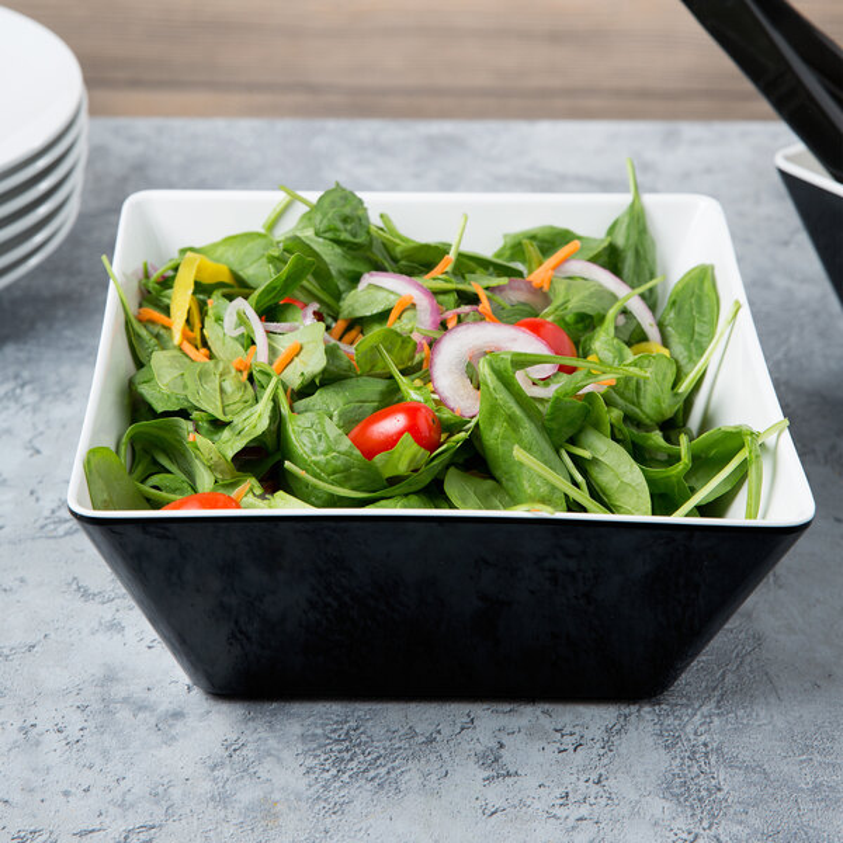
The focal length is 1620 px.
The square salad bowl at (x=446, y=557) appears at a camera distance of 52 cm.
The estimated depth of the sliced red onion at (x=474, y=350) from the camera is 59 cm.
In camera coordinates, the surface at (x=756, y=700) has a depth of 59 cm.
